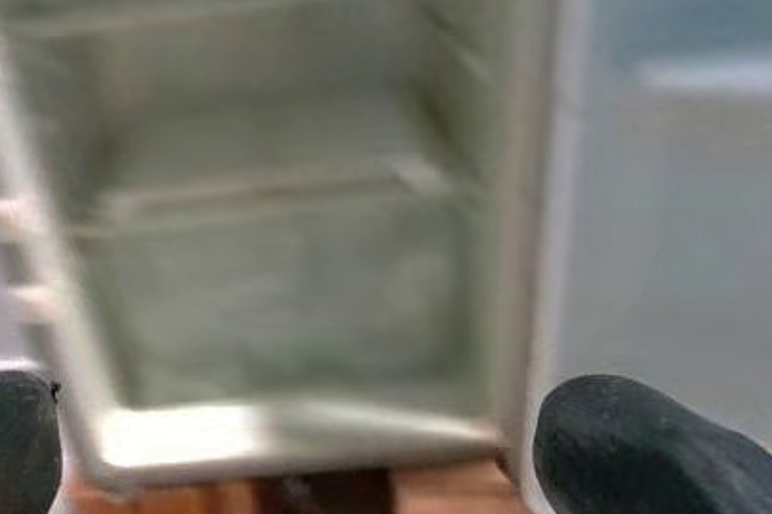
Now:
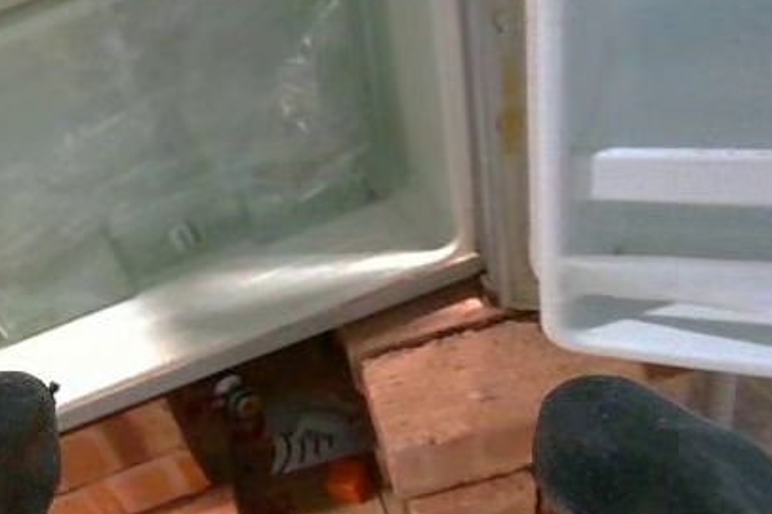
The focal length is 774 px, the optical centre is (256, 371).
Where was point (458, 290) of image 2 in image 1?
[486, 461]
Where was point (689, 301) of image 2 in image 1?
hidden
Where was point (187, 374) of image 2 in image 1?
[272, 468]
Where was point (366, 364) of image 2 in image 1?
[406, 498]
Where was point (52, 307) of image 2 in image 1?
[189, 393]
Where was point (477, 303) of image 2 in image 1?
[498, 475]
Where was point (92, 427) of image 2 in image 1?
[190, 488]
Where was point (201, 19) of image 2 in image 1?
[350, 234]
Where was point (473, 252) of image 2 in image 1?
[502, 436]
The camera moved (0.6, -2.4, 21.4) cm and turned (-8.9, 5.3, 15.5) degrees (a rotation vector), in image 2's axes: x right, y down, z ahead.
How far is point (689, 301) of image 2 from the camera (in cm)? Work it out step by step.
Match in image 1: hidden, so can't triangulate
Estimated depth ≈ 39.6 cm
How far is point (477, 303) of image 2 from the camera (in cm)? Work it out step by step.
Match in image 1: (498, 475)
Lens distortion: small
Corrected for the turn = (498, 475) rotated by (8.9, -5.3, -15.5) degrees = (424, 297)
Disparity in x = 424 - 477 = -53 px
Pixels from centre = 424 - 256 = 168 px
Depth = (focal length × move right - pixels from centre × move ahead) / disparity = (774 × 0.6 - 168 × 21.4) / (-53) = (464.4 - 3595.2) / (-53) = -3130.8 / (-53) = 59.1 cm
